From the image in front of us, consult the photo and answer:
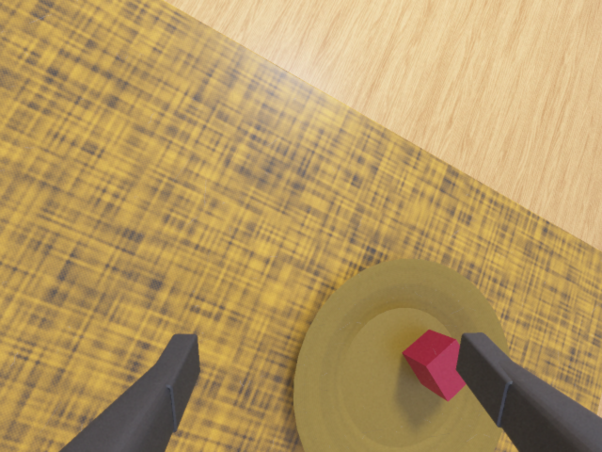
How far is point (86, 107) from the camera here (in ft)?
0.771

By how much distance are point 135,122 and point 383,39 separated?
1.185 m

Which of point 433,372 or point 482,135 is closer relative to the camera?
point 433,372

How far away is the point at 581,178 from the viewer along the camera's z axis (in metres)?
1.336

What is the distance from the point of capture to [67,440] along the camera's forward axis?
0.702ft

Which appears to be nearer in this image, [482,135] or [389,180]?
[389,180]

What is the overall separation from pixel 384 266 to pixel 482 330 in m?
0.118

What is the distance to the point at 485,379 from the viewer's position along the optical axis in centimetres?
10.3

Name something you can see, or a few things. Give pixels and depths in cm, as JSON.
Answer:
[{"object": "block", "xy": [435, 363], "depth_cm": 24.5}, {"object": "plate", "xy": [372, 371], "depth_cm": 26.8}]

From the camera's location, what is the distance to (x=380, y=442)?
26.4 centimetres

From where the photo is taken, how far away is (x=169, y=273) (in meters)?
0.239

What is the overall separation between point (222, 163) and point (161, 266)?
9.5 cm

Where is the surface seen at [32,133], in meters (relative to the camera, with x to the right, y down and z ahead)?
(-0.196, -0.068, 0.225)

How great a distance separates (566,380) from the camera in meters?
0.323

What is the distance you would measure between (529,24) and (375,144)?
160.9 cm

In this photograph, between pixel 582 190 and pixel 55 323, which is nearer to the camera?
pixel 55 323

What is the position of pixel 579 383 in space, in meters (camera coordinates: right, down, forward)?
(0.296, 0.167, 0.327)

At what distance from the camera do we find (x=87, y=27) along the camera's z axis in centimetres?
24.0
